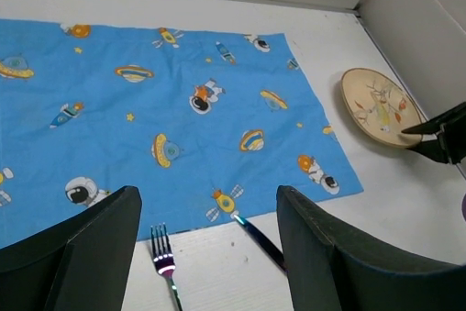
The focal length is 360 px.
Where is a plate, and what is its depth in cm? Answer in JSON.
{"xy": [383, 110], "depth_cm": 73.3}
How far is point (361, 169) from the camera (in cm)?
63.3
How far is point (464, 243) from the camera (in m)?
0.637
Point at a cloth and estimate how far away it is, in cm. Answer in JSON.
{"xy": [204, 119], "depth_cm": 55.3}
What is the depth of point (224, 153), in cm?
53.5
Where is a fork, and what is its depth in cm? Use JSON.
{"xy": [163, 258], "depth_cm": 42.1}
